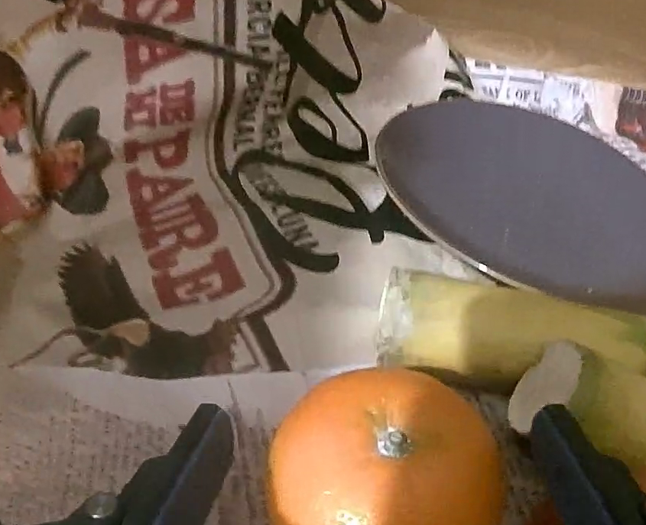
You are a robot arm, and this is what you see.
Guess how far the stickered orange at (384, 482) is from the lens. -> About 9.1 centimetres from the camera.
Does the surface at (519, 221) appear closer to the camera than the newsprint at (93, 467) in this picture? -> No.
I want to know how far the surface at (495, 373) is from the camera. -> Around 15.0 centimetres.
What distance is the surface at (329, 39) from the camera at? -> Its depth is about 25.7 centimetres.
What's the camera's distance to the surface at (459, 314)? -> That's 15.1 centimetres.
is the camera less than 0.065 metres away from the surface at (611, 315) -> No.
